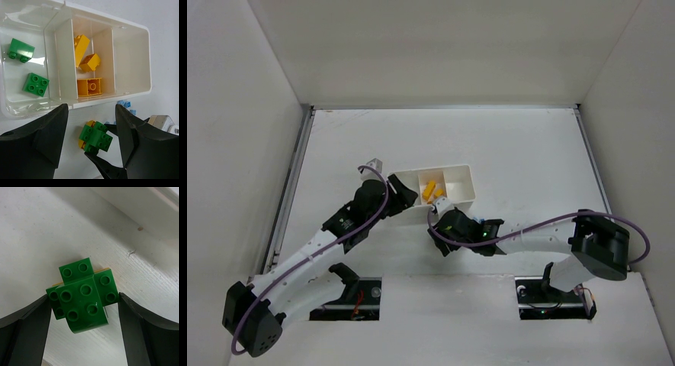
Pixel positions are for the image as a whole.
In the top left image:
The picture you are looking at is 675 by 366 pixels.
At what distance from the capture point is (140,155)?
0.07 m

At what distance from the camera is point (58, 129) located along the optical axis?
11.4 cm

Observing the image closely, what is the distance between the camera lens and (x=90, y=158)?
0.28m

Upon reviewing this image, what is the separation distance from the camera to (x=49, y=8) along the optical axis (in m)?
0.20

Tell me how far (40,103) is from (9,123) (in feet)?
0.18

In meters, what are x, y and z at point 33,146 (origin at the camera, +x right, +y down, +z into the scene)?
(-0.027, 0.027, 0.070)

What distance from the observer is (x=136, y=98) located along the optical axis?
43.3cm

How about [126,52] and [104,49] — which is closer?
[104,49]

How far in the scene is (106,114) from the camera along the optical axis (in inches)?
14.21

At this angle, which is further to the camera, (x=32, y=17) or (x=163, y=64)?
(x=163, y=64)

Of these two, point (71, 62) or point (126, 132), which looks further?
point (71, 62)

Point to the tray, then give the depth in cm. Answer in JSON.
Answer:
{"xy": [131, 59], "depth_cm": 34.0}

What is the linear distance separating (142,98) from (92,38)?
0.25 meters

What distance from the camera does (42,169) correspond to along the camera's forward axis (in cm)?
8.2

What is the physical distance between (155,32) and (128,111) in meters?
0.48

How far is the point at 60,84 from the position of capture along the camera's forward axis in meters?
0.28

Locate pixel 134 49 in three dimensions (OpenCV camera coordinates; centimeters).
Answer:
(10.5, -9.3, 33.1)

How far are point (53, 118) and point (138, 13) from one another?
1.488 ft
